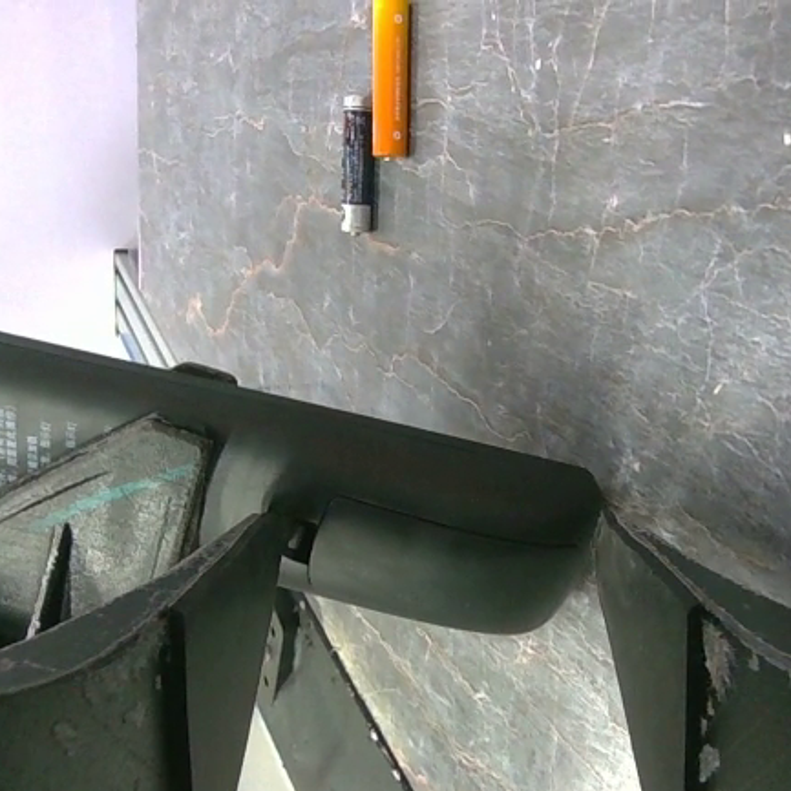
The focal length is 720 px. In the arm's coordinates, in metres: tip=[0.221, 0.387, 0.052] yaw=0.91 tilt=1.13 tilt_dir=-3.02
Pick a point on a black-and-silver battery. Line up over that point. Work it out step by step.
Black-and-silver battery: pixel (357, 108)
Spot straight below the gripper: (433, 526)
Gap right in the picture ≈ -0.091 m
Gap up in the picture ≈ 0.107 m
Picture right, in the arm's axes = (cos(yaw), sin(yaw)) = (cos(0.91), sin(0.91)) = (0.614, 0.790)
Picture up, in the arm's axes = (-sin(yaw), cos(yaw)) = (-0.790, 0.614)
Move = gap right * picture right + gap up * picture up = -0.091 * (0.614, 0.790) + 0.107 * (-0.790, 0.614) = (-0.140, -0.006) m
New position = tip + move = (0.221, 0.387) + (-0.140, -0.006) = (0.081, 0.381) m
Distance to move = sqrt((-0.140)^2 + (-0.006)^2) = 0.140 m
Lined up already (within 0.02 m)? 0.140 >= 0.02, so no
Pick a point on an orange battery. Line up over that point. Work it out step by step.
Orange battery: pixel (393, 101)
Spot straight below the gripper: (433, 526)
Gap right in the picture ≈ -0.070 m
Gap up in the picture ≈ 0.104 m
Picture right, in the arm's axes = (cos(yaw), sin(yaw)) = (cos(0.91), sin(0.91)) = (0.614, 0.790)
Picture up, in the arm's axes = (-sin(yaw), cos(yaw)) = (-0.790, 0.614)
Move = gap right * picture right + gap up * picture up = -0.070 * (0.614, 0.790) + 0.104 * (-0.790, 0.614) = (-0.125, 0.009) m
New position = tip + move = (0.221, 0.387) + (-0.125, 0.009) = (0.096, 0.396) m
Distance to move = sqrt((-0.125)^2 + 0.009^2) = 0.125 m
Lined up already (within 0.02 m)? 0.125 >= 0.02, so no
